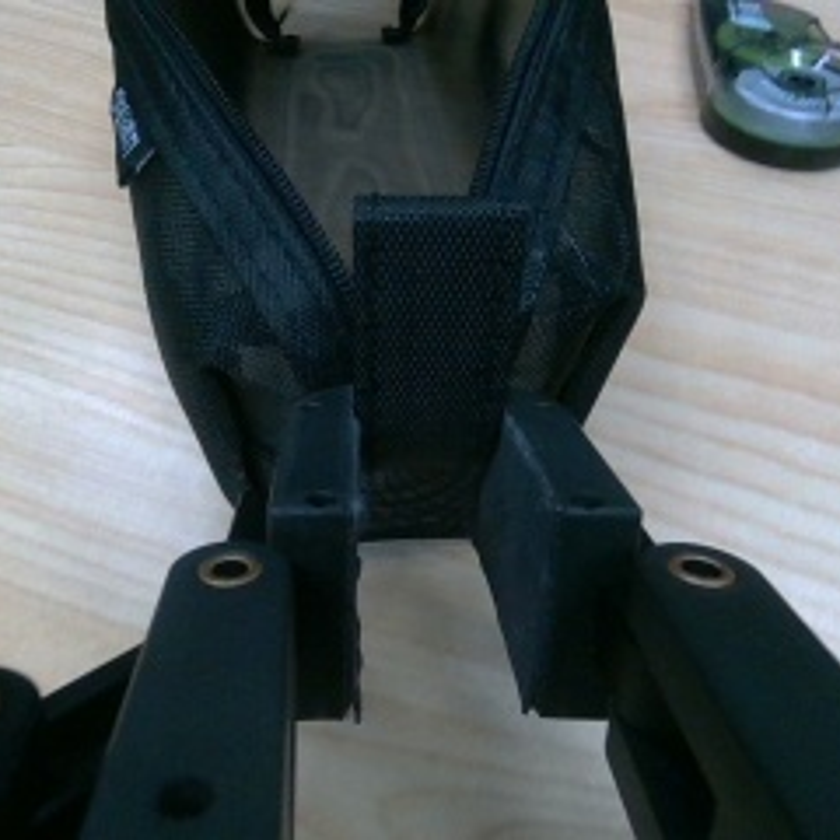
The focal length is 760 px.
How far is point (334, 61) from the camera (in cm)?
25.4
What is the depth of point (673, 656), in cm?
6.3
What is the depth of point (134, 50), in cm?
10.7
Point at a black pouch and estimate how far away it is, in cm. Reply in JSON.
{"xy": [411, 148], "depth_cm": 22.3}
